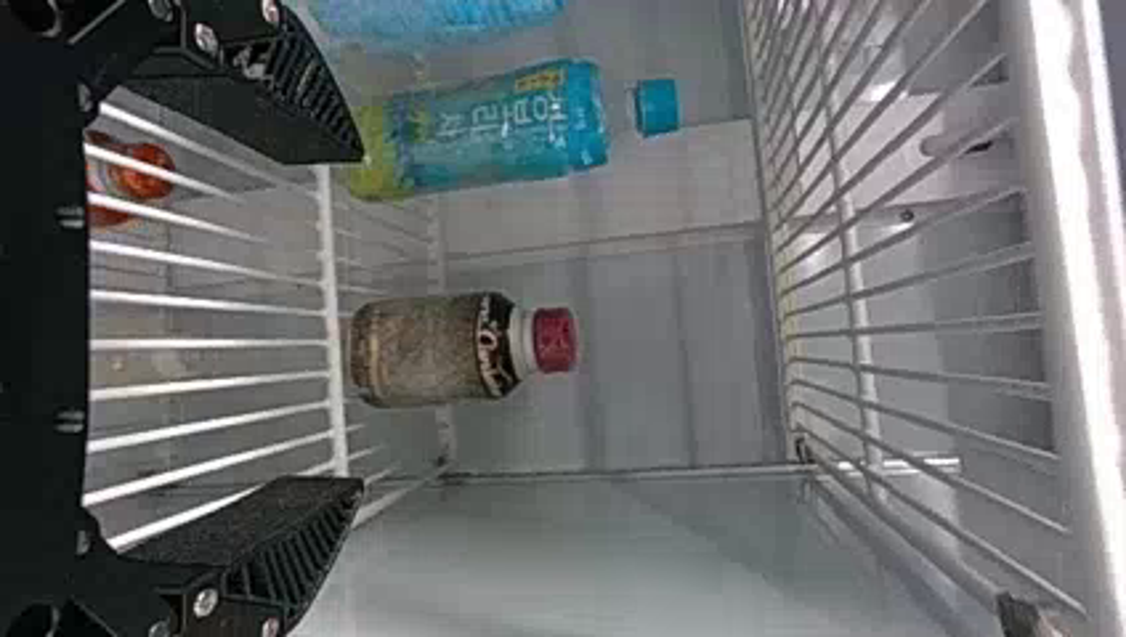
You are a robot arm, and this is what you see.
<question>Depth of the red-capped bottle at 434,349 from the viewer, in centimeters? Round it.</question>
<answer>Somewhere near 32cm.</answer>
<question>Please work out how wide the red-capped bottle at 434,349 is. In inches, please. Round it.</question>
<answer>The red-capped bottle at 434,349: about 2in.</answer>
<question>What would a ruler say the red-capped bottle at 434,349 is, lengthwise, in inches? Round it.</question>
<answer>Roughly 5in.</answer>
